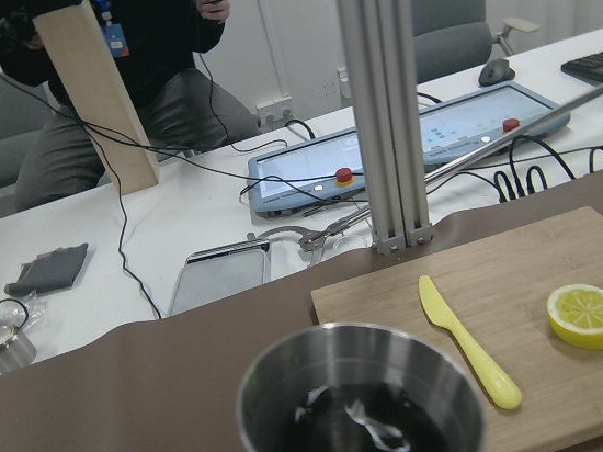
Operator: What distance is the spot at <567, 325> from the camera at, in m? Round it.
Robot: 0.44 metres
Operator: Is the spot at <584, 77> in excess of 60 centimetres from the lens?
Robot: yes
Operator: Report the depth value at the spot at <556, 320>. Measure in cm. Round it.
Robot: 44 centimetres
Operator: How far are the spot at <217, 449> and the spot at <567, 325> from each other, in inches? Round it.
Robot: 13 inches
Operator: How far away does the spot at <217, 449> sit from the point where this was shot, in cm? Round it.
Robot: 45 centimetres
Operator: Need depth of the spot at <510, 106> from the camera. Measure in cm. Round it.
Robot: 100 centimetres
